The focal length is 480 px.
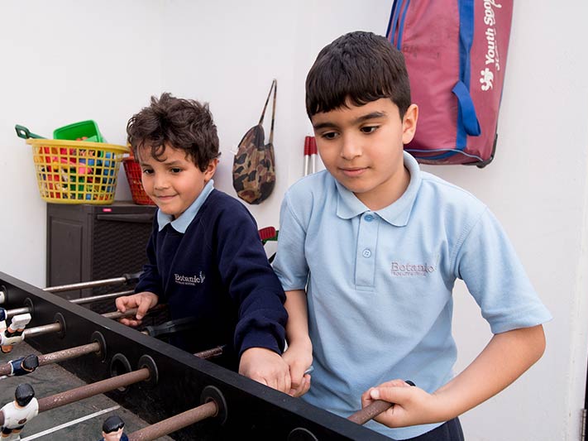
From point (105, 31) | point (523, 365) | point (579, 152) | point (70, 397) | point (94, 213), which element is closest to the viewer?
point (70, 397)

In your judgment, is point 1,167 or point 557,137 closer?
point 557,137

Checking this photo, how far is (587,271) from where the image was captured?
1545mm

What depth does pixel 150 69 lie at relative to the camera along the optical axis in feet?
8.95

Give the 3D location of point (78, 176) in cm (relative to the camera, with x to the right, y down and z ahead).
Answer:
(-95, -19, 214)

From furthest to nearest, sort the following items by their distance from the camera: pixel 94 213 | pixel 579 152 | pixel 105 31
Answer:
1. pixel 105 31
2. pixel 94 213
3. pixel 579 152

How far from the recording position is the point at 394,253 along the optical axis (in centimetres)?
86

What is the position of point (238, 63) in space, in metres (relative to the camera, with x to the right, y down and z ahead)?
(-0.28, -0.78, 2.40)

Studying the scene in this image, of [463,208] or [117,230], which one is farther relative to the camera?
[117,230]

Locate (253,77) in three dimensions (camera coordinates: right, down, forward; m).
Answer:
(-0.20, -0.69, 2.34)

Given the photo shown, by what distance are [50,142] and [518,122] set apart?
183 centimetres

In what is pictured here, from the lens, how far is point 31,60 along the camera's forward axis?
2.28m

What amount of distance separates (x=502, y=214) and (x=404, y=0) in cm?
79

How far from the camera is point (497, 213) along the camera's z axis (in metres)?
1.68

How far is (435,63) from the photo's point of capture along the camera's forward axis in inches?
58.5

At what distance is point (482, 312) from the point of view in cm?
81

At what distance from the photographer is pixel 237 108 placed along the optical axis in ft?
7.92

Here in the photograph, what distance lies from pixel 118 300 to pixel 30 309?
0.84ft

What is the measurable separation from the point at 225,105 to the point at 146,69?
1.92ft

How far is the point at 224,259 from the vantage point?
1.14m

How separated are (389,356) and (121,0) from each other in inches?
96.2

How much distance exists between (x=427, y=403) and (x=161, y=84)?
252 centimetres

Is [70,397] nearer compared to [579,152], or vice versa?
[70,397]
